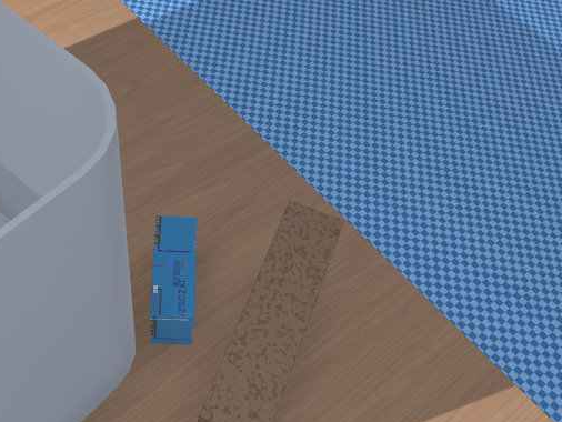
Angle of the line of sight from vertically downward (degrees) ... 37
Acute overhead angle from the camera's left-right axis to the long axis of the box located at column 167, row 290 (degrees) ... 87
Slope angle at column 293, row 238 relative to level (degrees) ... 0
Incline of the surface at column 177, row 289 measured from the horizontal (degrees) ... 0
